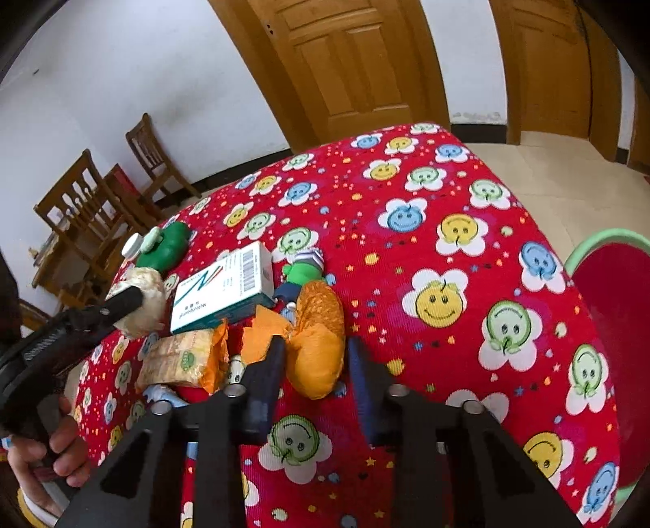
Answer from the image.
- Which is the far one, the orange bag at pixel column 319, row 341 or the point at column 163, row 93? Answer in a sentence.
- That's the point at column 163, row 93.
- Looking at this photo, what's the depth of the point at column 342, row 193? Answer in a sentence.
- It's about 21.6 centimeters away.
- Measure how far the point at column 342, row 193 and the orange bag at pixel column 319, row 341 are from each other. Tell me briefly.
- Estimated: 15.0 centimeters.
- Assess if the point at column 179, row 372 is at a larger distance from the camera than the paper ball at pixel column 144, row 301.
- No
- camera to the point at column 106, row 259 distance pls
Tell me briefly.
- 95.6 centimeters or so.
